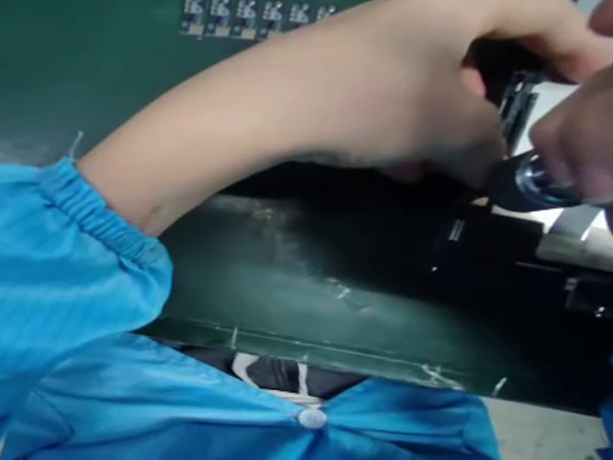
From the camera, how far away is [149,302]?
0.493 feet

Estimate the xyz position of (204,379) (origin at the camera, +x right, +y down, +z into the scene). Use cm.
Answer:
(-7.7, 16.0, 34.6)

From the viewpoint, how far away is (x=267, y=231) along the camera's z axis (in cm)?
23.0

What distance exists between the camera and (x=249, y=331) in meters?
0.222

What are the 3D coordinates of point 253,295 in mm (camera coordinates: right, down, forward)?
(-25, 43, 225)

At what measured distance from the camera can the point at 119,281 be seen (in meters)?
0.148

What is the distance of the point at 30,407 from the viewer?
32.3cm

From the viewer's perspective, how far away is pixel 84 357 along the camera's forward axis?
0.339 meters

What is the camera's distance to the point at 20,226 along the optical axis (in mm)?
111

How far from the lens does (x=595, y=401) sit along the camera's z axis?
27.5 cm

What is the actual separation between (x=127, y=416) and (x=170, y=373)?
56 millimetres

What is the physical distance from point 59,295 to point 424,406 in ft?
1.232

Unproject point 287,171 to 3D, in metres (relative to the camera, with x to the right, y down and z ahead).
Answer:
(-0.011, -0.038, 0.238)

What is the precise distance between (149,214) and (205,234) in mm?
88

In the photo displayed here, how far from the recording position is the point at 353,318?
0.780 feet
